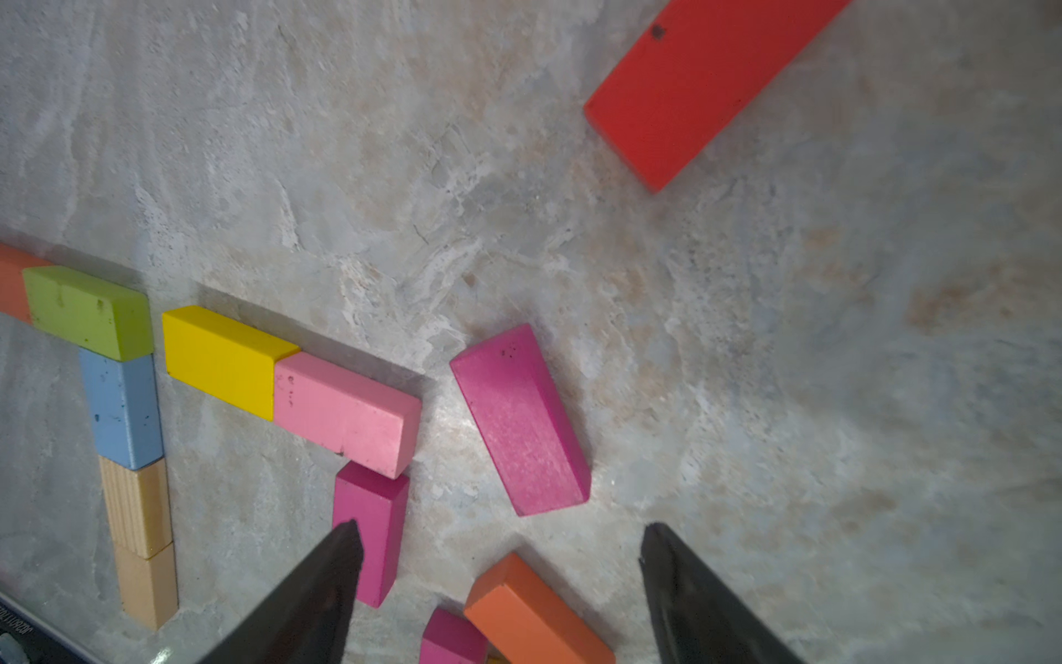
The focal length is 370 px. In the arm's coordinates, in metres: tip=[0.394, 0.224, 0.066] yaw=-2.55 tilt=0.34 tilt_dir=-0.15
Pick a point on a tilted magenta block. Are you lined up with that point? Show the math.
Tilted magenta block: pixel (519, 418)
Spot straight below the gripper: (537, 461)
Error right in the image ≈ -0.007 m
Error up in the image ≈ 0.015 m
Image right, in the arm's axes = (cos(yaw), sin(yaw)) = (cos(-2.55), sin(-2.55)) = (-0.830, -0.558)
Image up, in the arm's axes = (-sin(yaw), cos(yaw)) = (0.558, -0.830)
Move = error right × image right + error up × image up = -0.007 × (-0.830, -0.558) + 0.015 × (0.558, -0.830) = (0.014, -0.009) m
Target = tip + move = (0.394, 0.224) + (0.014, -0.009) = (0.408, 0.215) m
Distance to move = √(0.014² + (-0.009)²) = 0.017 m
Lined up (within 0.02 m)? 0.017 < 0.02, so yes
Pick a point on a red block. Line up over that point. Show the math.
Red block: pixel (701, 81)
Spot straight below the gripper: (537, 461)
Error right in the image ≈ 0.040 m
Error up in the image ≈ 0.108 m
Image right, in the arm's axes = (cos(yaw), sin(yaw)) = (cos(-2.55), sin(-2.55)) = (-0.830, -0.558)
Image up, in the arm's axes = (-sin(yaw), cos(yaw)) = (0.558, -0.830)
Move = error right × image right + error up × image up = 0.040 × (-0.830, -0.558) + 0.108 × (0.558, -0.830) = (0.027, -0.112) m
Target = tip + move = (0.394, 0.224) + (0.027, -0.112) = (0.421, 0.112) m
Distance to move = √(0.027² + (-0.112)²) = 0.115 m
Lined up to begin with (within 0.02 m)? 0.115 ≥ 0.02, so no
